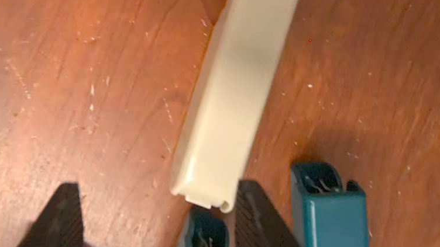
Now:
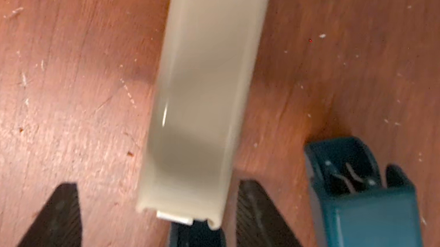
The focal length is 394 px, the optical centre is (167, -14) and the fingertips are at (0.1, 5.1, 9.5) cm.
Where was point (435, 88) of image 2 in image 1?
[383, 134]
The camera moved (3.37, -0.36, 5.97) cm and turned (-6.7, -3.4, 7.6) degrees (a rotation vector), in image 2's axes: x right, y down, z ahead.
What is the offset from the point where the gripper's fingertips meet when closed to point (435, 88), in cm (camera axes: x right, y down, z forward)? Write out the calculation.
Same point in image 1: (383, 134)
Lens distortion: small, but non-square pixels can throw off triangulation
Estimated depth ≈ 14.7 cm
Right of the camera ≈ 10.0 cm
Down from the camera ≈ 3.6 cm
From the fingertips = (right, down, depth) - fingertips = (10.0, 3.6, 14.7) - (0.1, 5.1, 9.5) = (9.9, -1.5, 5.2) cm
Between the fingers? no
